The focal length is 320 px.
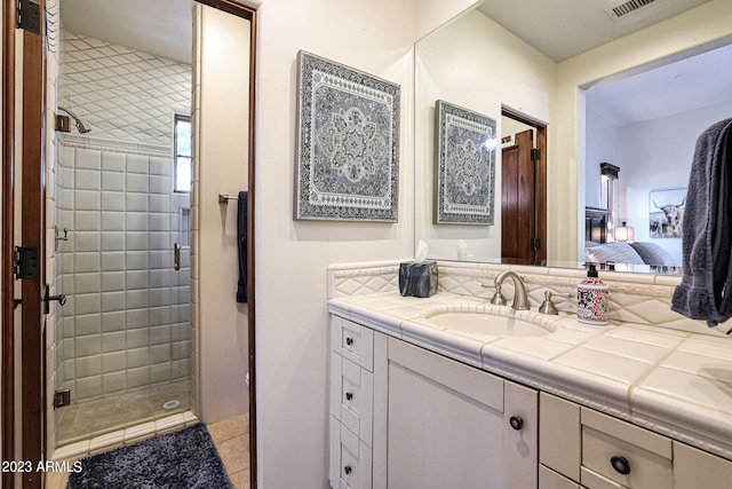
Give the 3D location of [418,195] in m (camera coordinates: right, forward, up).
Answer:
(0.27, 1.62, 0.25)

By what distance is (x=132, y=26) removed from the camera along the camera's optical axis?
200 cm

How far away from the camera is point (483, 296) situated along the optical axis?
1320 millimetres

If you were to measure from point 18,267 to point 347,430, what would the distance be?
113 centimetres

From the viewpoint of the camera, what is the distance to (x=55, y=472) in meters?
1.48

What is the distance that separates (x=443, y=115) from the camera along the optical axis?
5.22 ft

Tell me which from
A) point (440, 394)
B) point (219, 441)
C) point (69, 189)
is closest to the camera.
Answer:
point (440, 394)

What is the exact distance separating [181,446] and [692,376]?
82.2 inches

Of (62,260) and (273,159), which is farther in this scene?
(62,260)

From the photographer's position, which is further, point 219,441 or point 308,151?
point 219,441

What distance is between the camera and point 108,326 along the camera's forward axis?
2.19 m

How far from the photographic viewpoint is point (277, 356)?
1.20 meters

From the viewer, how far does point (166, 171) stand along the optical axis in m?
2.35

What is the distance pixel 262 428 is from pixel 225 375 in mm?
889

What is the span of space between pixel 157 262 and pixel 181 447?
4.21 feet

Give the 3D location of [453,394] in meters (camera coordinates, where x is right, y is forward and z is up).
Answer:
(0.22, 0.80, -0.38)

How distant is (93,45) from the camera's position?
2121mm

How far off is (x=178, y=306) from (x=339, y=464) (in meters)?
1.82

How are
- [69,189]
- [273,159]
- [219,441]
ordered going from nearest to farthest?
1. [273,159]
2. [219,441]
3. [69,189]

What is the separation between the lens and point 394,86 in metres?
1.46

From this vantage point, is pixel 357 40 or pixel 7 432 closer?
pixel 7 432

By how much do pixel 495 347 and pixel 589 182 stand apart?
760 mm

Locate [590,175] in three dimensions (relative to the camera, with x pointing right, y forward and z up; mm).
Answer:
(776, 1088, 237)
